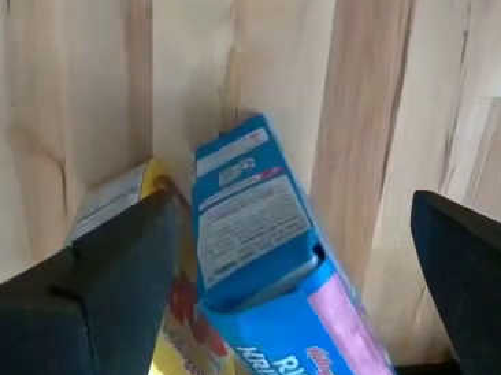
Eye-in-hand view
1. Which side of the fingers is the blue cereal box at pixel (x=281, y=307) on, and how far over (cm)? Tell me briefly.
From here, 0.5 cm to the left.
2. What's the depth of the blue cereal box in this frame (cm)? Tell me briefly.
Maybe 12.0 cm.
